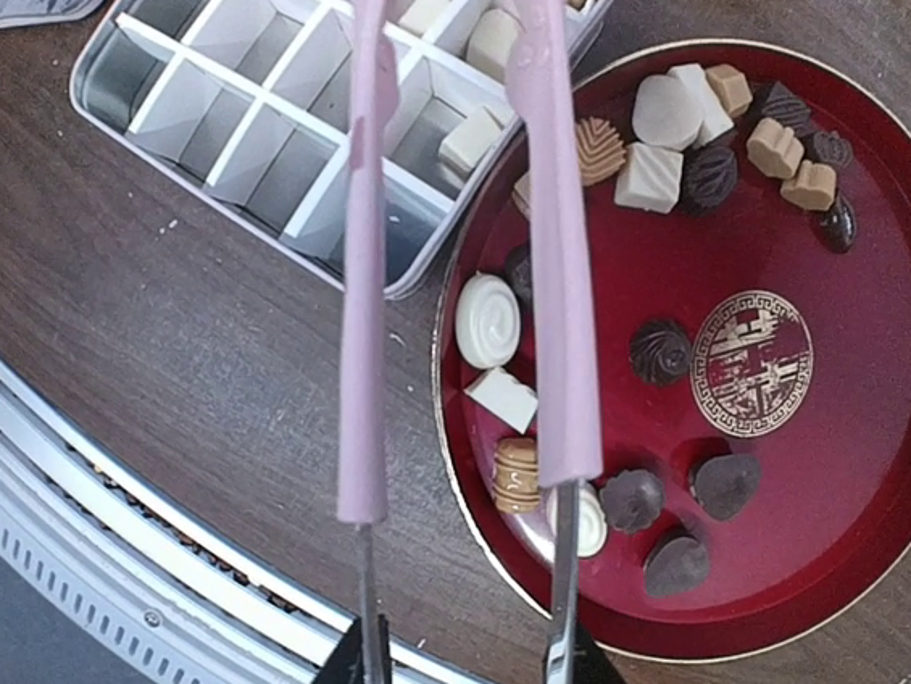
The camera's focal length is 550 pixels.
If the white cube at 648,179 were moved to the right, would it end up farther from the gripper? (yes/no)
Yes.

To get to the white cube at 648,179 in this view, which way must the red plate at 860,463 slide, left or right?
Left.

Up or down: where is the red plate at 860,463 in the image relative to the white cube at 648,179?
Down.

